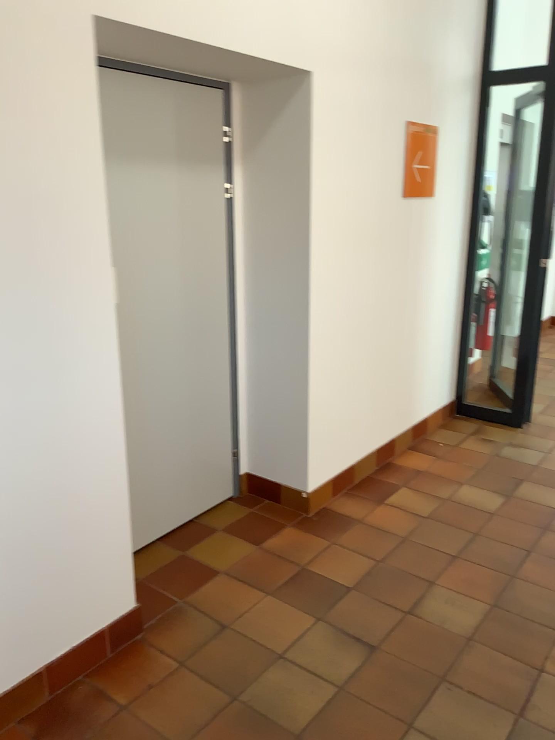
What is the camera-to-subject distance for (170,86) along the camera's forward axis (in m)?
2.61

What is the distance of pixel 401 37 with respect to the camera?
330 cm

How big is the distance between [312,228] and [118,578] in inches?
67.7

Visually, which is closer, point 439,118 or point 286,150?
point 286,150

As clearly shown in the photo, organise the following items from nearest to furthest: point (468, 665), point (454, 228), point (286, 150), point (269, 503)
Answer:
point (468, 665)
point (286, 150)
point (269, 503)
point (454, 228)

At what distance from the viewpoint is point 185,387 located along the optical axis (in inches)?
117

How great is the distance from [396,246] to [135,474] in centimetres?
199

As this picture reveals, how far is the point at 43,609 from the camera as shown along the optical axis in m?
1.99

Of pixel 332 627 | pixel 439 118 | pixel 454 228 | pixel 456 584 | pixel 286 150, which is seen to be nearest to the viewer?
pixel 332 627

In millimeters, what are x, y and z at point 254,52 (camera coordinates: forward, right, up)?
(2396, -86, 1211)

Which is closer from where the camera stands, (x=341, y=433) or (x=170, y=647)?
(x=170, y=647)

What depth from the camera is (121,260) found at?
2.55 metres

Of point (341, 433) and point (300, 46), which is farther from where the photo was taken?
point (341, 433)

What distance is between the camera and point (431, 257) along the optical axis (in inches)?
160

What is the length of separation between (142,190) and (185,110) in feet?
1.44

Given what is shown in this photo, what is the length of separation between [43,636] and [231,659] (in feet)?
2.10

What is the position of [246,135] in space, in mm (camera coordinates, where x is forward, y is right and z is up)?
(2869, -143, 1057)

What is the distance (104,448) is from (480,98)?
353 centimetres

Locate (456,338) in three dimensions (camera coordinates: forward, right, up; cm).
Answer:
(457, 135, 18)

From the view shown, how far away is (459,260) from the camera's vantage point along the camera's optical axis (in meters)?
4.39

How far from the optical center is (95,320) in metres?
1.97

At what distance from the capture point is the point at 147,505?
2885 millimetres

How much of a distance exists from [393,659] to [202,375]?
1.55 meters
